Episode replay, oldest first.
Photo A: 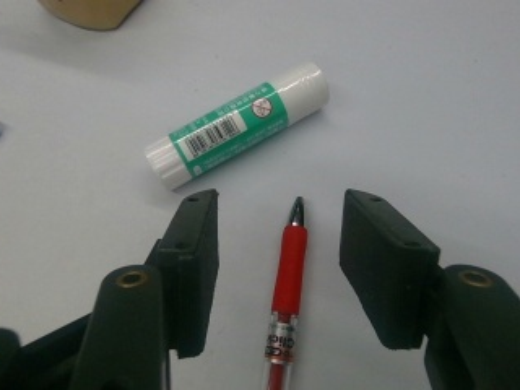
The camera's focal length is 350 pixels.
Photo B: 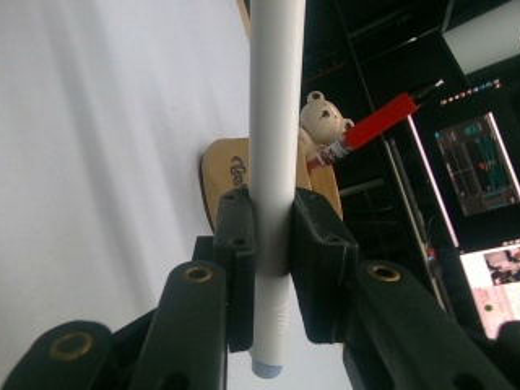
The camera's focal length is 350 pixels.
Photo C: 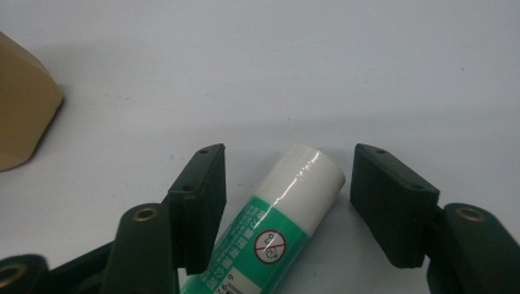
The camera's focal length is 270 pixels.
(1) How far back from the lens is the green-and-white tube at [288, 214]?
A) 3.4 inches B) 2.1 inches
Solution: A
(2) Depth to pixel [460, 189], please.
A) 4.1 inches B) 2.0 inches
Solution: A
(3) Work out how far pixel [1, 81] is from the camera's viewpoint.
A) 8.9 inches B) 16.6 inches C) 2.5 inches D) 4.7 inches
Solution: D
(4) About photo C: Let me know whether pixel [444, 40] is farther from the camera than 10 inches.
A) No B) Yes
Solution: A
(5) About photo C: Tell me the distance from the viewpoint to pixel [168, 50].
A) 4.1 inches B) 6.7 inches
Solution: B
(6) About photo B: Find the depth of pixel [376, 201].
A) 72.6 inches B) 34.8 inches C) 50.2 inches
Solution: A
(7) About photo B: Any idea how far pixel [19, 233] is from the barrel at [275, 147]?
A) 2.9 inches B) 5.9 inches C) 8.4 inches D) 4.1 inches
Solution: D
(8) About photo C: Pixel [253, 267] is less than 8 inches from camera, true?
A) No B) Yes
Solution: B
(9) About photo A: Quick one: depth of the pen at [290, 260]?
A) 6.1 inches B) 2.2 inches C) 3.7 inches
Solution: A
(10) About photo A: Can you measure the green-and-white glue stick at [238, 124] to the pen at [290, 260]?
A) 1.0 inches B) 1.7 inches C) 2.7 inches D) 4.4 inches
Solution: C
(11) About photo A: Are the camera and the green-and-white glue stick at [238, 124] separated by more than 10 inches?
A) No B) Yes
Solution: A
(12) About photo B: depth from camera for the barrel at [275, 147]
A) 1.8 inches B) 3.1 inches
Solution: B
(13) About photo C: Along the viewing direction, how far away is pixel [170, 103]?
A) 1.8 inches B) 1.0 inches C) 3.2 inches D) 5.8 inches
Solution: D
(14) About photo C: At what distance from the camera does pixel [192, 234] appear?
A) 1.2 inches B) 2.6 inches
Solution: B
